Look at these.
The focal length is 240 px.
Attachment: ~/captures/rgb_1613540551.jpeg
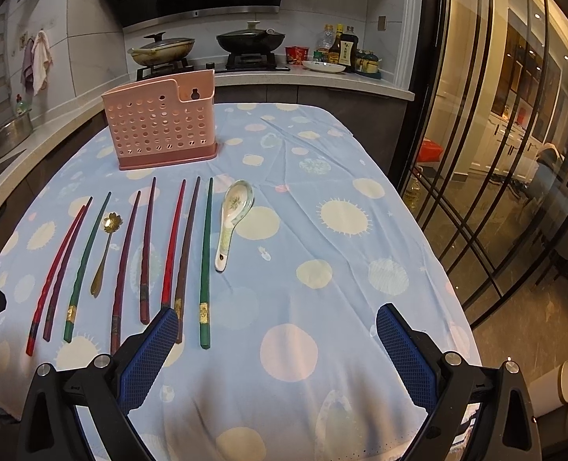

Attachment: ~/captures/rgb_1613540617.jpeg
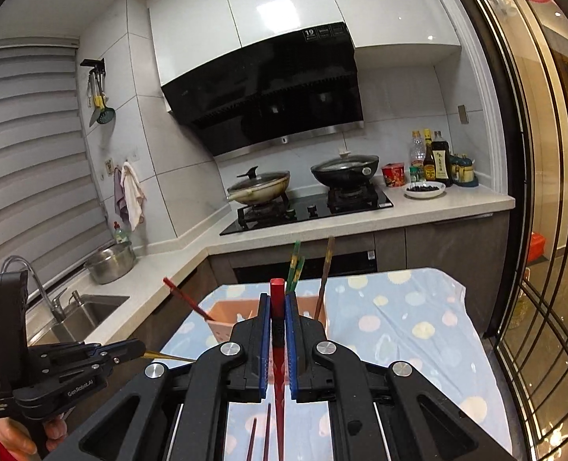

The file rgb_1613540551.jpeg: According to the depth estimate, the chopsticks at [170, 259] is 0.227 meters from the camera.
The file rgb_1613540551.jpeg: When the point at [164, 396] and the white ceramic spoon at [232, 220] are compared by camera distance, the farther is the white ceramic spoon at [232, 220].
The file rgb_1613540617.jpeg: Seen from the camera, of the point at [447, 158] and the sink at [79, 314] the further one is the point at [447, 158].
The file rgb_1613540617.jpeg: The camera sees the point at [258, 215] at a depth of 1.182 meters.
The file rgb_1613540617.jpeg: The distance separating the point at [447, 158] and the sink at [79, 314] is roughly 1.765 meters.
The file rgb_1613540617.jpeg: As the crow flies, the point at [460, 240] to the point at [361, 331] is 0.651 meters.
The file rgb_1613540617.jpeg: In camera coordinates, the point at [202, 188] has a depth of 1.292 meters.
